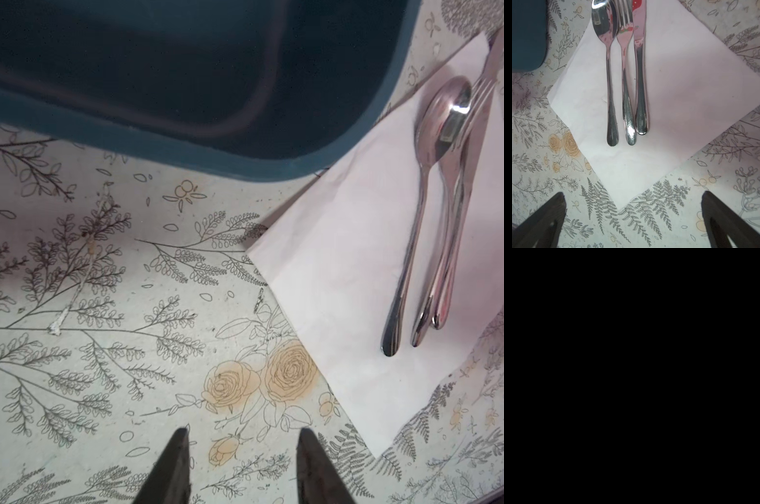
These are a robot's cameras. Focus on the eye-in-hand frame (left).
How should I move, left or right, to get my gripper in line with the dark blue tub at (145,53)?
The answer is left.

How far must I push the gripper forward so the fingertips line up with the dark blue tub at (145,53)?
86 mm more.

